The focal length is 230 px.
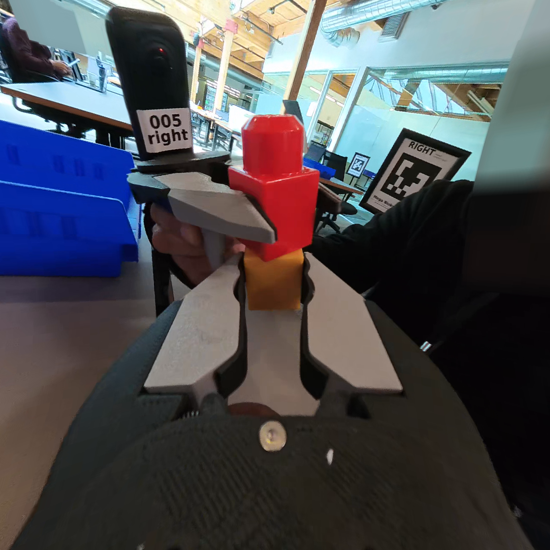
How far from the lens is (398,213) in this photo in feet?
1.355

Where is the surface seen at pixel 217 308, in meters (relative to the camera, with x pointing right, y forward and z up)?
(-0.022, 0.090, -0.013)

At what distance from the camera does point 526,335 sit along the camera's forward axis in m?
0.272

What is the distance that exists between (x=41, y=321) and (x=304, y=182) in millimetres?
257

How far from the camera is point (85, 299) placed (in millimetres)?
239

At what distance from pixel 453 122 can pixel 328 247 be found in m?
4.442

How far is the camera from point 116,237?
24.1 centimetres

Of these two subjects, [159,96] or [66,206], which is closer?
[159,96]

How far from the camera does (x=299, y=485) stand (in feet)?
0.141

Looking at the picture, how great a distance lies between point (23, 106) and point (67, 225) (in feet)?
10.874

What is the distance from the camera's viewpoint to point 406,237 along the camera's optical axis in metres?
0.402

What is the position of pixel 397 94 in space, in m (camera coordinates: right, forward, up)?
(2.107, 3.970, 3.108)

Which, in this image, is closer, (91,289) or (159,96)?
(159,96)

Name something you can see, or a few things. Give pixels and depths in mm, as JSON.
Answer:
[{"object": "dark sleeve", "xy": [416, 238], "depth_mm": 384}, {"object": "yellow block", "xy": [272, 282], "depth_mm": 127}, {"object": "red block", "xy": [276, 190], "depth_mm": 96}]

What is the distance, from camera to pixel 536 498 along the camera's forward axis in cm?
26.7

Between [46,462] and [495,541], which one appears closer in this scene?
[495,541]

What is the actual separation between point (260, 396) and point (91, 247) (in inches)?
8.97

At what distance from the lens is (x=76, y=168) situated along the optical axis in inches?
13.72
